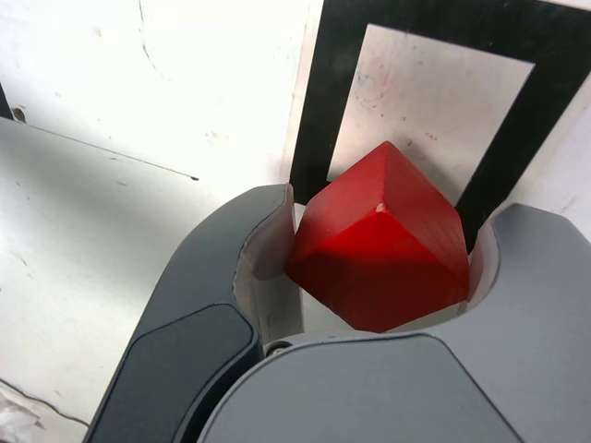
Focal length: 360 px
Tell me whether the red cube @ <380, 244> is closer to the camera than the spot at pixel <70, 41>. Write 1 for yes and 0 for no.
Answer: 1
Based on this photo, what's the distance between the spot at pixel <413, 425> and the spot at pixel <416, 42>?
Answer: 13.0 cm
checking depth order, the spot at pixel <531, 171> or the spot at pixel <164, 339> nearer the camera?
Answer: the spot at pixel <164, 339>
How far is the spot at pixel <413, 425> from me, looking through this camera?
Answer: 4.8 cm
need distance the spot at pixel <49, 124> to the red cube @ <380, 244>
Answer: 20.5 cm
